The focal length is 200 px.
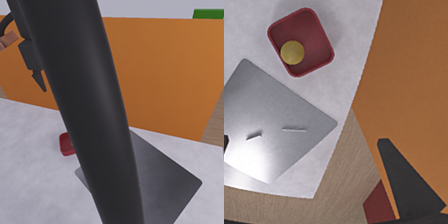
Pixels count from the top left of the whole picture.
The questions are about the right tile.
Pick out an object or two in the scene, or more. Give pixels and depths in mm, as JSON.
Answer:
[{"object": "ball", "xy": [292, 52], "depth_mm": 311}, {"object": "tray", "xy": [307, 36], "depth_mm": 340}]

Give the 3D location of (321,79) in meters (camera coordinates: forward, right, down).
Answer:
(0.396, -0.029, -0.066)

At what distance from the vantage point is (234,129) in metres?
0.43

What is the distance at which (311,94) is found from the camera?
411 millimetres

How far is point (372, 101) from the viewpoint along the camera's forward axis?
1.01 metres

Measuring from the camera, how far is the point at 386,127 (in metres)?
0.85

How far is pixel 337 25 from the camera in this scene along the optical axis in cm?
34.1

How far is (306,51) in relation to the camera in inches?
13.99

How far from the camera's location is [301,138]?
1.537ft

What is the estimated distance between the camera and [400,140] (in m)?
0.73
